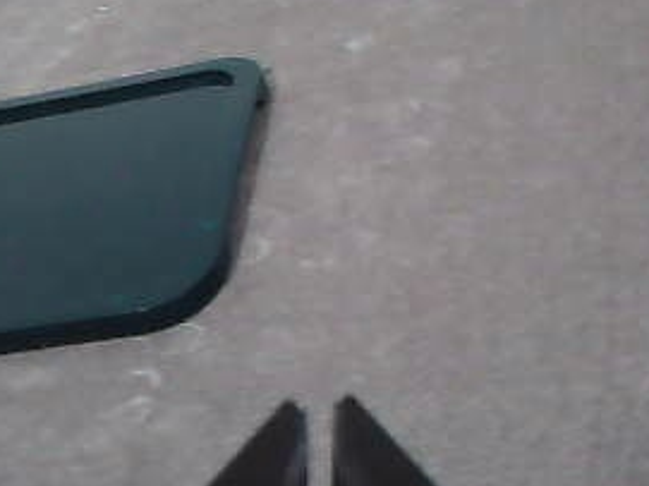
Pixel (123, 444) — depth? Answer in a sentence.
The depth of pixel (123, 444) is 30.4 centimeters.
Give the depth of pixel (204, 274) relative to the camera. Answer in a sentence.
The range from the camera to pixel (204, 274) is 34.3 centimeters.
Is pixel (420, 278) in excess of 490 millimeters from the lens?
Nope.
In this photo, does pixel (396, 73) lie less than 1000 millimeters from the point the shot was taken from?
Yep.
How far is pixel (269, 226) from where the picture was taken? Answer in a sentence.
Pixel (269, 226) has a depth from the camera of 37.0 centimeters.
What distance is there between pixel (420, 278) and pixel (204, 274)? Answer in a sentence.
The distance from pixel (420, 278) to pixel (204, 274) is 6.8 centimeters.
